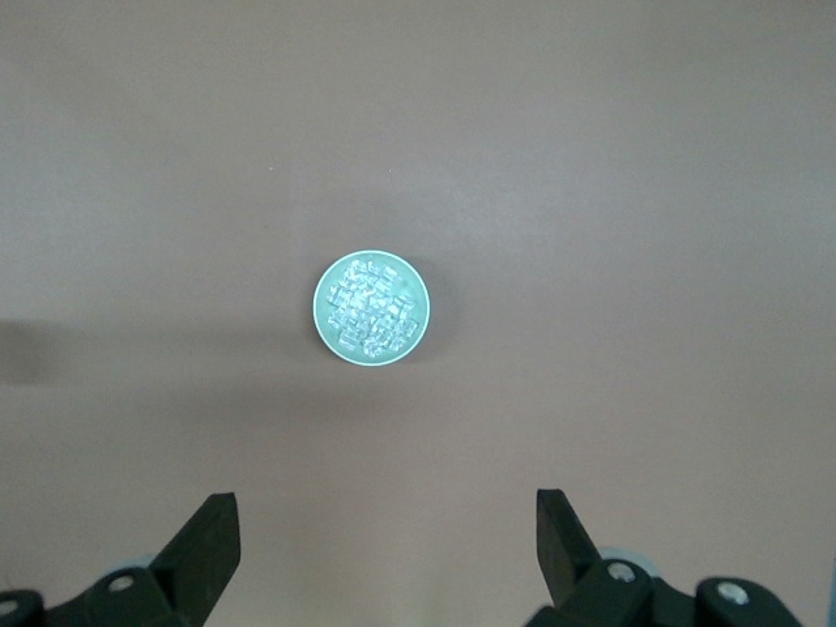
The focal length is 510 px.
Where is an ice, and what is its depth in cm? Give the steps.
Location: (371, 308)
Opposite edges: (347, 267), (393, 353)
Span in the image = √((393 − 347)² + (353 − 267)²) = 98 px
Actual span ≈ 11.7 cm
Distance from the camera = focal length × actual span ÷ span in the image = 510 × 11.7 ÷ 98 = 60.9 cm
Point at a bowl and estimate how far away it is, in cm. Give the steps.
Location: (323, 303)
Opposite edges: (312, 308), (430, 308)
Span in the image = 430 − 312 = 118 px
Actual span ≈ 13.8 cm
Distance from the camera = focal length × actual span ÷ span in the image = 510 × 13.8 ÷ 118 = 59.6 cm
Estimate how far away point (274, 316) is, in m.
0.635
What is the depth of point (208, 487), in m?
0.657
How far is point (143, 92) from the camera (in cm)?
59.9
